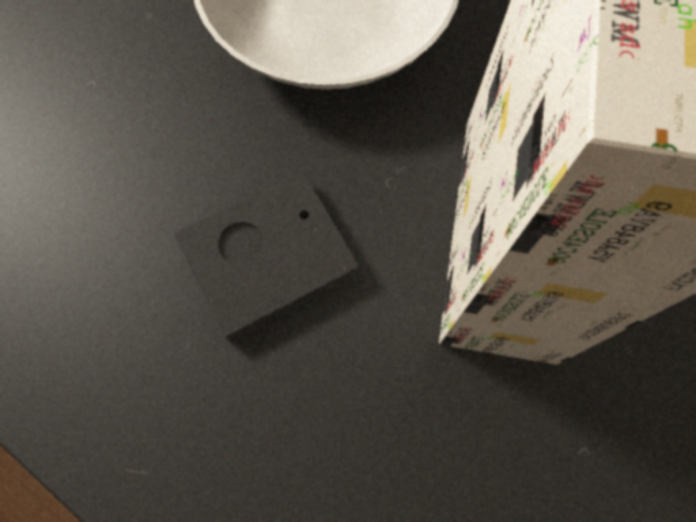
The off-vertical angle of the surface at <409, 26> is 53 deg.
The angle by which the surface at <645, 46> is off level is 0 deg.
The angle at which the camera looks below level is 71 deg.
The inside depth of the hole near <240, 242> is 0.3 cm.
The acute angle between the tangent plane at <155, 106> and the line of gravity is 90 deg.
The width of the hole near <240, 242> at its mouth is 2.4 cm.
